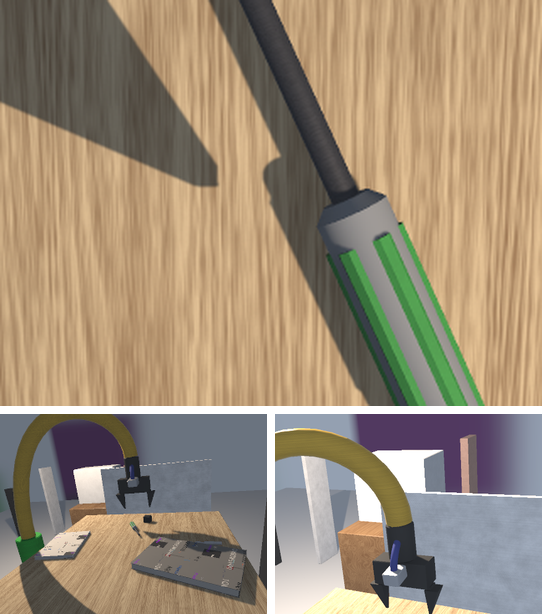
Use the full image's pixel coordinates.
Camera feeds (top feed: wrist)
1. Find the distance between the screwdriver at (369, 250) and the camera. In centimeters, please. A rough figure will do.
Depth: 15 cm.
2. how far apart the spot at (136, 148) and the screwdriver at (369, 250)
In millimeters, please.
60 mm or so.
